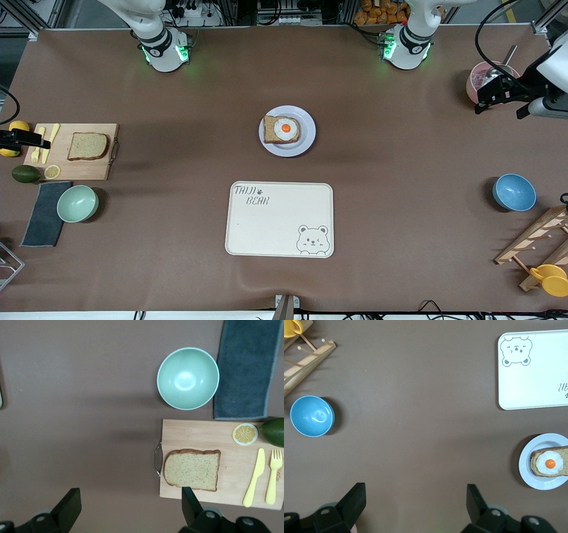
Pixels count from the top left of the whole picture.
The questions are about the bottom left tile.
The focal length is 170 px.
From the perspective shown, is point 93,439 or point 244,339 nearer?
point 244,339

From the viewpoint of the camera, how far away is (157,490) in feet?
1.709

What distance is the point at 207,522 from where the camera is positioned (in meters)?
0.097

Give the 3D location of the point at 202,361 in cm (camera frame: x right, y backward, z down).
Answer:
(13.3, -38.1, -14.7)

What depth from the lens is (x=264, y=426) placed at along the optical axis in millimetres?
380

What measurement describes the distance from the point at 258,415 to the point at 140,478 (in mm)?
359

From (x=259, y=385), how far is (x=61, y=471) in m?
0.614

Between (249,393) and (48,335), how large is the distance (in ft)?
1.740

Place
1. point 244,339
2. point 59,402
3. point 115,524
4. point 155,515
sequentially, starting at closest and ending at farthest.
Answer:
1. point 244,339
2. point 59,402
3. point 155,515
4. point 115,524

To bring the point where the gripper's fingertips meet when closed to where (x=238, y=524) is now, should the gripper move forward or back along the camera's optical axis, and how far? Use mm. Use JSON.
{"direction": "back", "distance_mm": 69}

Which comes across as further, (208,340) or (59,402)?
(59,402)

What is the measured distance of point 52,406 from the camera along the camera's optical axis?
19.77 inches

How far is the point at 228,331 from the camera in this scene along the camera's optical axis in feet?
1.248

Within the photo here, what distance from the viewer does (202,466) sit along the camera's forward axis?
0.452 meters

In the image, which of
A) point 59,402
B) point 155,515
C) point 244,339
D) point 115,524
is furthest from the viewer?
point 115,524

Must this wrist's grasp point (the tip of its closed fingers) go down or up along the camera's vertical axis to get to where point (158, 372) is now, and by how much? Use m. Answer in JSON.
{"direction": "up", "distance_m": 0.181}

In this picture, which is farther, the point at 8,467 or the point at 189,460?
the point at 8,467

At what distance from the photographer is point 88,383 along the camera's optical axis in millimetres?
468

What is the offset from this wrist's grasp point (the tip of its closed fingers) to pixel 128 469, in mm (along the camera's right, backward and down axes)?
(-34, -352, 65)

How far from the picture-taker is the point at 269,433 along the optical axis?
372 millimetres

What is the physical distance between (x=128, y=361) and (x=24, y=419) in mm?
376

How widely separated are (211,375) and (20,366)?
51.8 cm

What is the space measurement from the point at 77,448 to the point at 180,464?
0.311 m

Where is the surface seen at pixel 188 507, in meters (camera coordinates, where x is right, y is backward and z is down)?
(0.033, -0.126, 0.059)

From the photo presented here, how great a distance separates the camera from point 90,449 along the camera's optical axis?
0.520m

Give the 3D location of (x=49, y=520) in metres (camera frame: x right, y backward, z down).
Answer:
(-0.055, -0.101, 0.056)

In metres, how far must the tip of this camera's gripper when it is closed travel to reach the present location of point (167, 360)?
0.308
